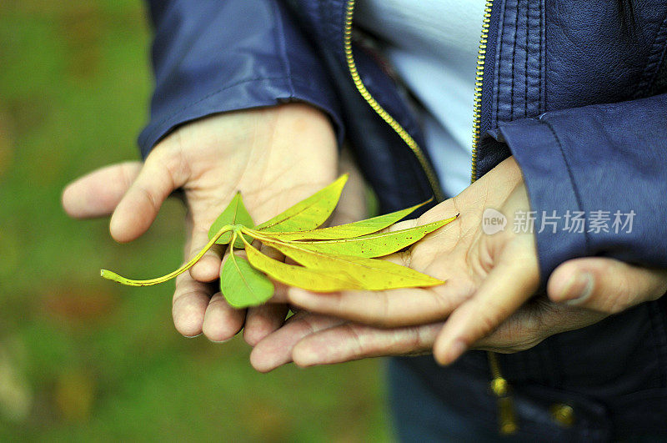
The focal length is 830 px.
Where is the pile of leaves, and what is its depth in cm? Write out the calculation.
Position in the image: (307, 250)
Opposite edges: (102, 270), (454, 218)
Apparent span = sqrt((454 - 102)^2 + (270 - 218)^2) = 356 px
Actual span: about 17.7 cm
Distance from the camera = focal length * actual span / apparent span = 830 * 17.7 / 356 = 41.3 cm
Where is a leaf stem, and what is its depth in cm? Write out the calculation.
Position in the image: (172, 274)
Opposite edges: (105, 278), (232, 229)
Apparent span = sqrt((232 - 105)^2 + (278 - 229)^2) = 136 px
Actual span: about 6.8 cm
Distance from the camera = focal length * actual span / apparent span = 830 * 6.8 / 136 = 41.5 cm
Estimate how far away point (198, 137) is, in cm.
48.9
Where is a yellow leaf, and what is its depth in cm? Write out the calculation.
Position in the image: (356, 267)
Opposite edges: (258, 237), (443, 282)
Apparent span = sqrt((443 - 258)^2 + (282 - 237)^2) = 190 px
Actual span: about 9.0 cm
Distance from the camera = focal length * actual span / apparent span = 830 * 9.0 / 190 = 39.3 cm
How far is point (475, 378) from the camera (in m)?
0.504
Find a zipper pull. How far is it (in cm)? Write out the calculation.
Position in the image: (502, 398)
Opposite edges: (491, 352), (511, 434)
Apparent span = sqrt((511 - 491)^2 + (434 - 352)^2) = 84 px
Actual span: about 5.1 cm
Distance from the camera = focal length * actual span / apparent span = 830 * 5.1 / 84 = 50.4 cm
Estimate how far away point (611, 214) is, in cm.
36.4
